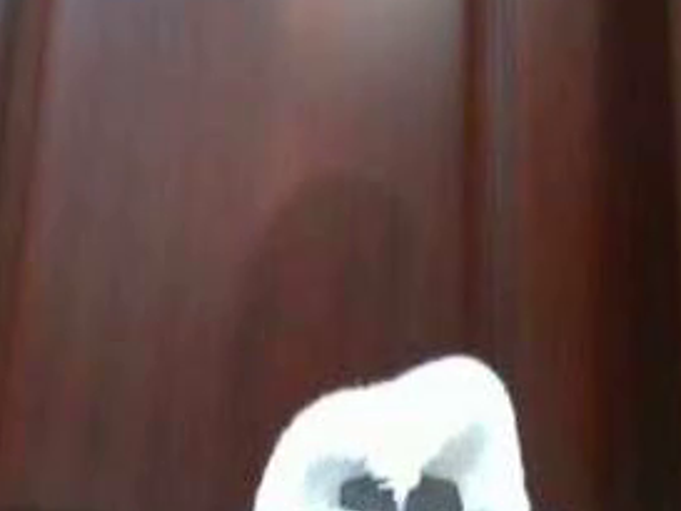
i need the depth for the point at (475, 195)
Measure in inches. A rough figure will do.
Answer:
28 in
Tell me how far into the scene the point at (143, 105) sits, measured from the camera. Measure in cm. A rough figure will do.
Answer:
65 cm
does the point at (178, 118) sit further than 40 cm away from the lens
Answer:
yes
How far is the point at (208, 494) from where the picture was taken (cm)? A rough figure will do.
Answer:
62 cm
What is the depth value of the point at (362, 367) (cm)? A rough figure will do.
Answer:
66 cm
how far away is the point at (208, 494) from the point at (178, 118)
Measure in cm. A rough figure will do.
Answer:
23 cm
